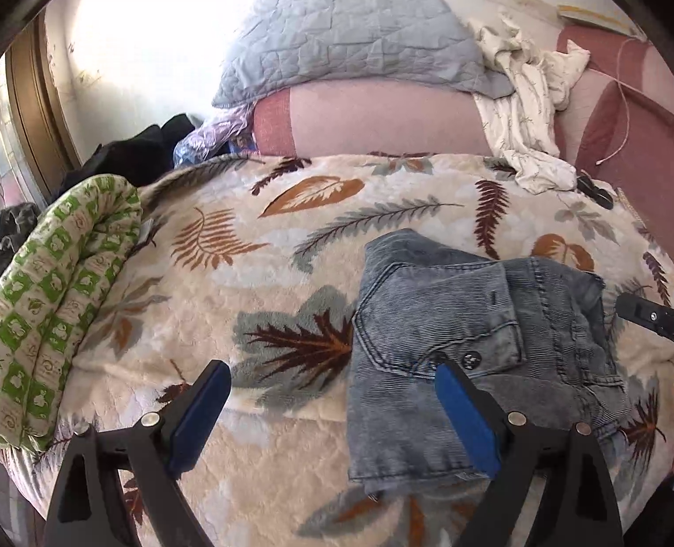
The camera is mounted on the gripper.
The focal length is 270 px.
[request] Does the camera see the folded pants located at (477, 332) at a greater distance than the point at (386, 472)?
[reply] yep
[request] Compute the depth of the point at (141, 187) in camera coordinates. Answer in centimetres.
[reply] 45.0 centimetres
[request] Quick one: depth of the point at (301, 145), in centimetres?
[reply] 52.4 centimetres
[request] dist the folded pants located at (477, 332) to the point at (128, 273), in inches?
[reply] 17.7 inches
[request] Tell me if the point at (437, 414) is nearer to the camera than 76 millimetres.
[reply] nope
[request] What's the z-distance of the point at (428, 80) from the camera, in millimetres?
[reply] 441 millimetres
